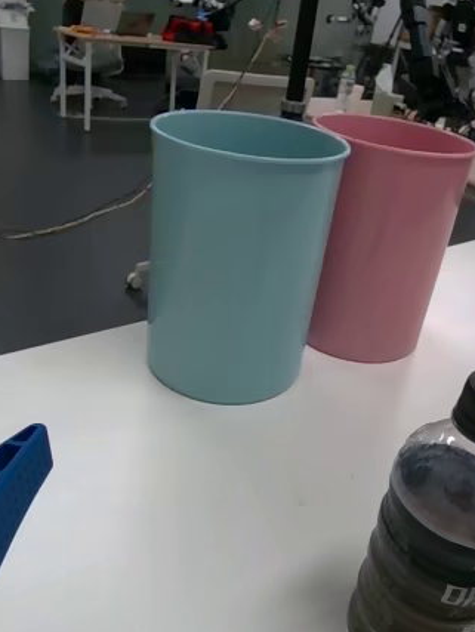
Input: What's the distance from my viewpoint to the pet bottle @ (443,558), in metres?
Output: about 0.264 metres
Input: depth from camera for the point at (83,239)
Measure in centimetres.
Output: about 300.2 centimetres
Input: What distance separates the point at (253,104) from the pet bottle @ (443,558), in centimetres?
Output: about 191.3 centimetres
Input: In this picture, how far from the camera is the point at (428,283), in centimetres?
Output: about 57.0 centimetres
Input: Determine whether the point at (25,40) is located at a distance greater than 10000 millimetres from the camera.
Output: no
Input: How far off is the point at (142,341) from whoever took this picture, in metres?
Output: about 0.591 metres
